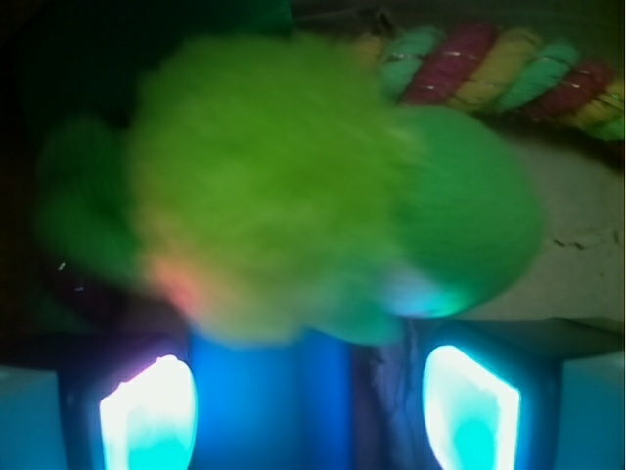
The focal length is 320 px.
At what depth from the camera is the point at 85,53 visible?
0.06m

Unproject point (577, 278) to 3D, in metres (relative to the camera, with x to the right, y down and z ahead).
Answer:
(0.076, 0.011, 0.082)

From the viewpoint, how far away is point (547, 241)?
0.08 meters

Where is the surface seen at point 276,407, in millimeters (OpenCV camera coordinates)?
(-5, 37, 70)

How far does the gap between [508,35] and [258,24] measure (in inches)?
1.96

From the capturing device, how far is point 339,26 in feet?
0.27

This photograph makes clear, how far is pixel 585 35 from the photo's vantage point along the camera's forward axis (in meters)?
0.08

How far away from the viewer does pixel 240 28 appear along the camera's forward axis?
0.190ft

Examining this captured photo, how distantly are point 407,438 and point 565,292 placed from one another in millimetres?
57

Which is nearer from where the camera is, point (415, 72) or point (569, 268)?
point (415, 72)

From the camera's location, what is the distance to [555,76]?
0.201 feet

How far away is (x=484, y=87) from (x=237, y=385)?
82 millimetres

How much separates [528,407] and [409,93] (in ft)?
0.19

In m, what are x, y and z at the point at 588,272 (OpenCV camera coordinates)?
(0.080, 0.009, 0.082)

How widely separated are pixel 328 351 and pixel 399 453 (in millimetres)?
38

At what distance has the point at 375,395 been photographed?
0.254ft

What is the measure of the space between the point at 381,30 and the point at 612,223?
0.272ft

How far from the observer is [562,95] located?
63mm

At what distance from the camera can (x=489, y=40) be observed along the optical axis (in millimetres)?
60

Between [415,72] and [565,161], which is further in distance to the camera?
[565,161]
